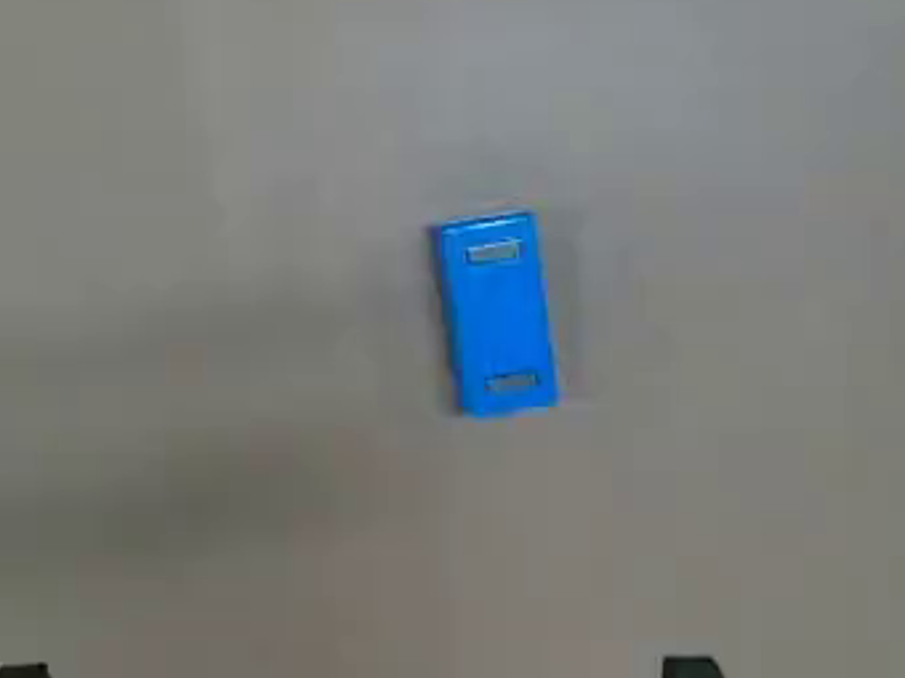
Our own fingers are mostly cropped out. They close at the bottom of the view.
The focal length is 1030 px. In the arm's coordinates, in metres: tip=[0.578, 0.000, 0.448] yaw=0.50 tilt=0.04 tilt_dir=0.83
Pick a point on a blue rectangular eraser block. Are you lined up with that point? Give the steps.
Blue rectangular eraser block: at (488, 253)
Where the gripper would land: (380, 323)
Error right in the picture ≈ 0.059 m
Error up in the picture ≈ 0.041 m
Picture right, in the arm's axes = (cos(yaw), sin(yaw)) = (cos(0.50), sin(0.50)) = (0.878, 0.479)
Picture up, in the arm's axes = (-sin(yaw), cos(yaw)) = (-0.479, 0.878)
Move = error right * picture right + error up * picture up = 0.059 * (0.878, 0.479) + 0.041 * (-0.479, 0.878) = (0.032, 0.064) m
New position = tip + move = (0.578, 0.000) + (0.032, 0.064) = (0.610, 0.064) m
Length of the move = sqrt(0.032^2 + 0.064^2) = 0.072 m
Lined up (within 0.02 m)? 0.072 >= 0.02, so no
